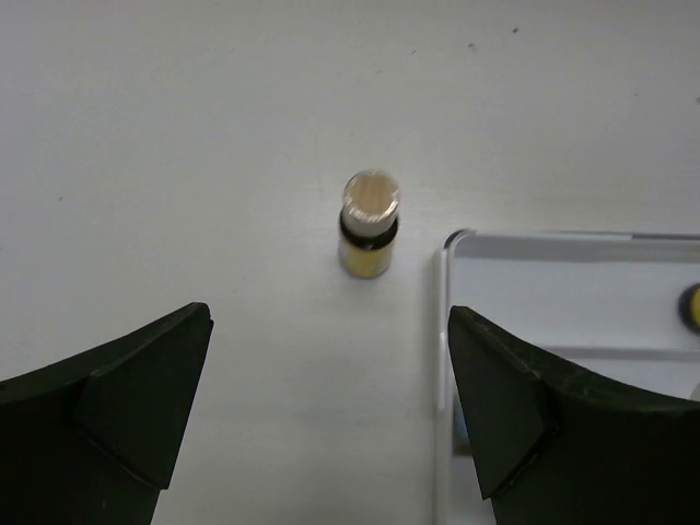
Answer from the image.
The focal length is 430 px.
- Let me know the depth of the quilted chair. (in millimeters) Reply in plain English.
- The camera can't see the quilted chair from here.
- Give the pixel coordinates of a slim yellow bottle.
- <369, 224>
